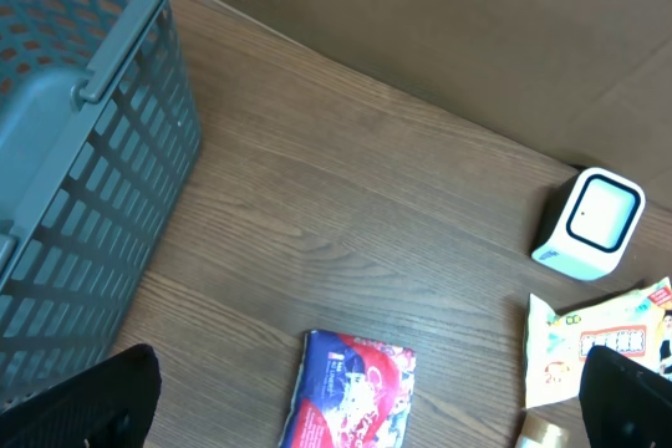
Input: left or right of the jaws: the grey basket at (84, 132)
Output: left
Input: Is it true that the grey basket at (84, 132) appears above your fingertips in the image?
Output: yes
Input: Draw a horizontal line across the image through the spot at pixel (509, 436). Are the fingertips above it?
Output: yes
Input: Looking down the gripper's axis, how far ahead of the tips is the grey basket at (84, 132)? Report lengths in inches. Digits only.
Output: 7.0
